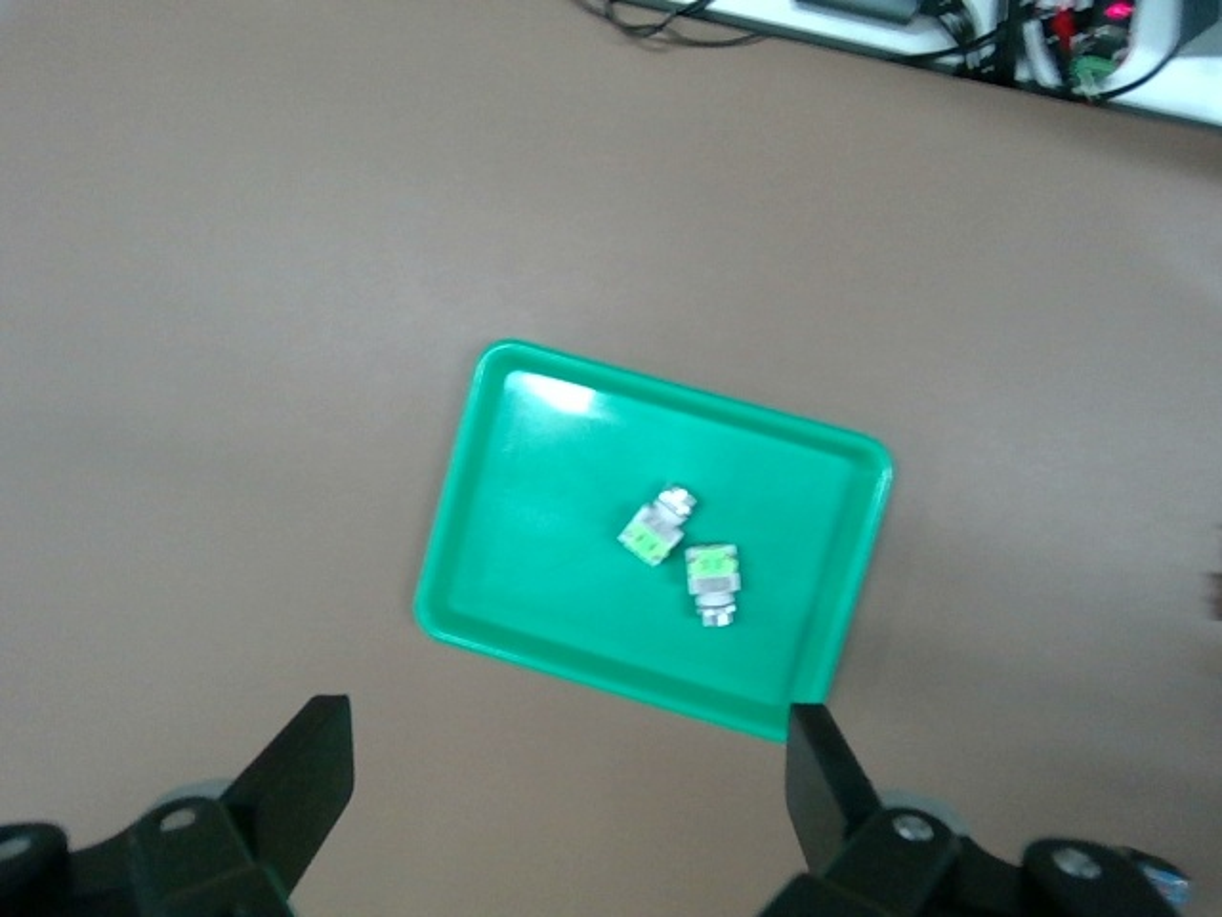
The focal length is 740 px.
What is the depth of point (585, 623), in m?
0.619
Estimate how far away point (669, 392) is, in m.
0.584
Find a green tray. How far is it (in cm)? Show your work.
Pixel: (569, 440)
Edge pixels: (446, 484), (854, 597)
Span in the image = √((854 - 446)² + (597 - 484)²) = 423 px
Real span ≈ 33.8 cm
Distance = focal length · real span / span in the image = 740 · 33.8 / 423 = 59.1 cm
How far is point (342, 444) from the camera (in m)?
0.623
